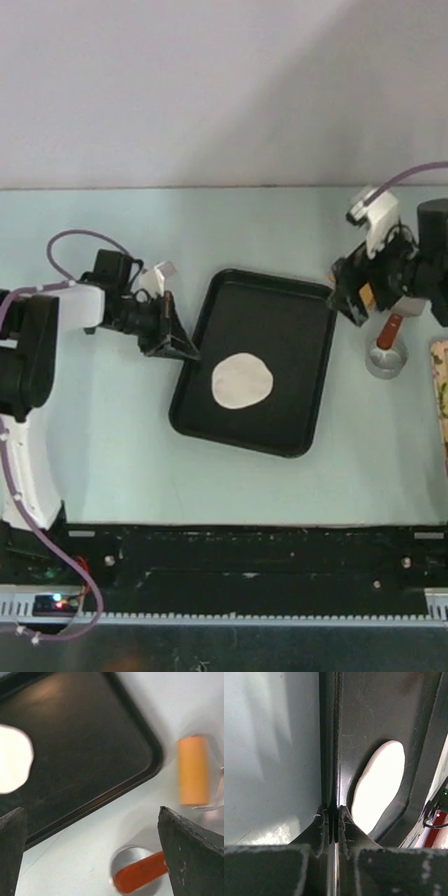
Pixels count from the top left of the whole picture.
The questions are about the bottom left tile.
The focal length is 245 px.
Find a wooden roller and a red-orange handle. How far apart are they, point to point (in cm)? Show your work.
Wooden roller: at (194, 770), depth ≈ 33.1 cm
Red-orange handle: at (140, 872), depth ≈ 25.9 cm
Gap across the image ≈ 14.2 cm
Depth gap = 33.1 - 25.9 = 7.2 cm
Distance = sqrt(gap across the image^2 + depth gap^2) = sqrt(14.2^2 + 7.2^2) = 15.9 cm
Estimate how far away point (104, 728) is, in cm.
37.6
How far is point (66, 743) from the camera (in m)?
0.373
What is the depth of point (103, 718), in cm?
37.8
